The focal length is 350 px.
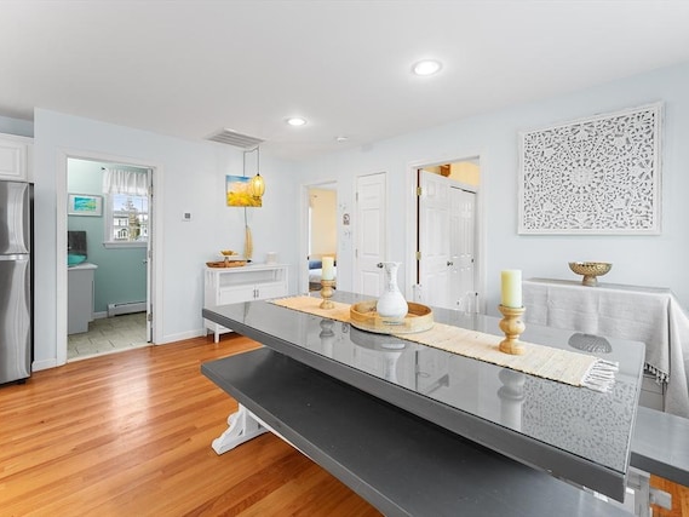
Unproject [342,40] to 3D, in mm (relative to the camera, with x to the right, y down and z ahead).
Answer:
(-10, -1278, 2053)

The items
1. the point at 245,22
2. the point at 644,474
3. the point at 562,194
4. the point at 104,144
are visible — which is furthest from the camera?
the point at 104,144

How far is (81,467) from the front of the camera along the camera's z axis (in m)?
1.94

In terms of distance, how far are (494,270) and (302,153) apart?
2.93 m

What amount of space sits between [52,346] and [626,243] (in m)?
4.94

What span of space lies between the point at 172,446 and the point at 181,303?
2.42 meters

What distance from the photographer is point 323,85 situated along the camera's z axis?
8.68 feet

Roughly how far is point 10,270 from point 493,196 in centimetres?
413

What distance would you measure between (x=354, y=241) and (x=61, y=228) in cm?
297

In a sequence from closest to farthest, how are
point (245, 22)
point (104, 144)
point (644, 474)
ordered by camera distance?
point (644, 474)
point (245, 22)
point (104, 144)

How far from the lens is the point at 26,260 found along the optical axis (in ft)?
10.1

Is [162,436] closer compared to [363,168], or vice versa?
[162,436]

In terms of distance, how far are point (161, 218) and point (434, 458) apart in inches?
152

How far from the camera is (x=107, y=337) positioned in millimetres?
4389

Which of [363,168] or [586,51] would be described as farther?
[363,168]

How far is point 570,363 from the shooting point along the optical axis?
44.6 inches

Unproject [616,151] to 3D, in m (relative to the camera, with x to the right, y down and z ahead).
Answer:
(1.93, -0.76, 2.39)

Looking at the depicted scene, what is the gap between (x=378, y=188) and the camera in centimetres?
410

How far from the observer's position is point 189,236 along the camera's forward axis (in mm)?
4300

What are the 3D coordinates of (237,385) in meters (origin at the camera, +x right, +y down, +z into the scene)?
(-0.54, 0.65, 1.83)

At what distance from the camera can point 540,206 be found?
278 centimetres

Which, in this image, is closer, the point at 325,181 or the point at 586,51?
the point at 586,51

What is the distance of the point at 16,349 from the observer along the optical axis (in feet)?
9.98
